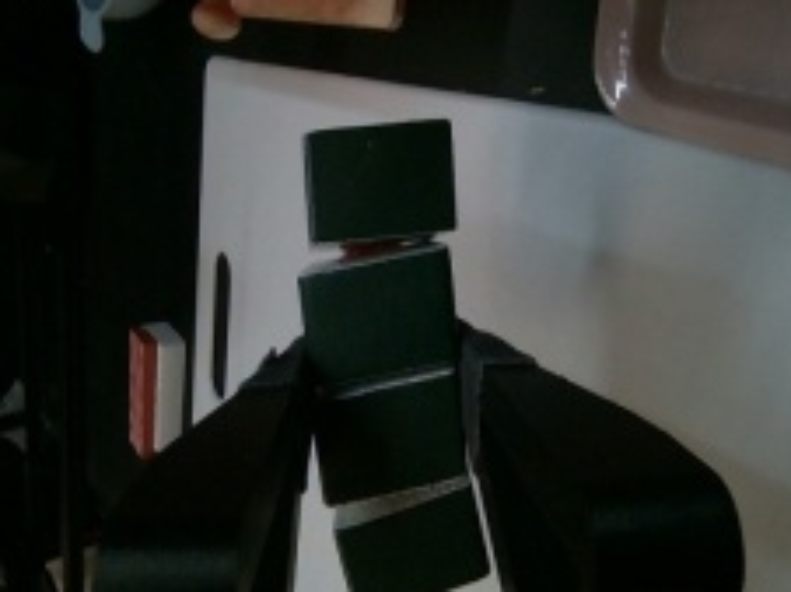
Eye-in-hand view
[INFO] the sushi roll at (379, 190) max extent: 35 millimeters
